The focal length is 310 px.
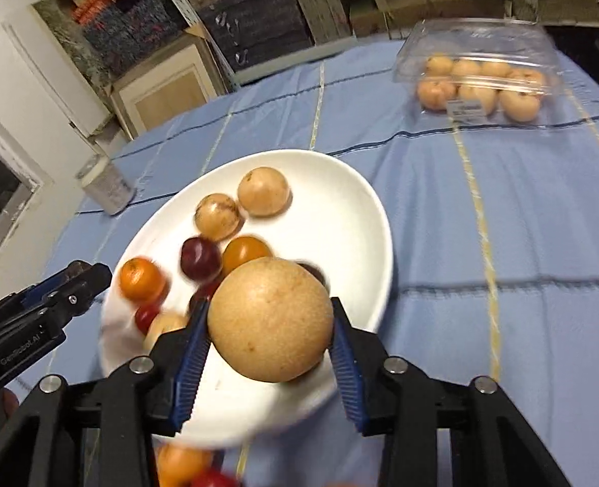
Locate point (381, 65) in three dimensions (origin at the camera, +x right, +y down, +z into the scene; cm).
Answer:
(12.3, -24.9, 38.2)

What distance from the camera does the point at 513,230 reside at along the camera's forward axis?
0.187 metres

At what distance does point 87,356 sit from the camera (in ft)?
0.905

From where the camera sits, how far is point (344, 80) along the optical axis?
1.311ft

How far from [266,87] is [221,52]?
0.904 metres

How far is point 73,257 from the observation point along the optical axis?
0.416m

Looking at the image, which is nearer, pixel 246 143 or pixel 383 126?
pixel 383 126

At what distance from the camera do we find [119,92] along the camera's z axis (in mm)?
1219

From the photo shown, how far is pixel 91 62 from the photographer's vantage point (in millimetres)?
1161

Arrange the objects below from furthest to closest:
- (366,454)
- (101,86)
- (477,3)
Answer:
(101,86) > (477,3) > (366,454)

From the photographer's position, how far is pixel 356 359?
0.279 ft

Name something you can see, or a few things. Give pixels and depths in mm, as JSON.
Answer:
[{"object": "mandarin", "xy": [141, 279], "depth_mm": 249}, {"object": "large pale tan round fruit", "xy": [270, 319], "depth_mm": 103}]

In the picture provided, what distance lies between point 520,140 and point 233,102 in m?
0.445

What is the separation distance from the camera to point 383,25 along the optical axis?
3.056 ft

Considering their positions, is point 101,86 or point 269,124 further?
point 101,86

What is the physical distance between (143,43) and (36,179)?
835 mm

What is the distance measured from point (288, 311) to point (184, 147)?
0.445 metres

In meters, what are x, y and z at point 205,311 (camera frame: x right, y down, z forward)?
(-0.035, 0.026, 0.113)
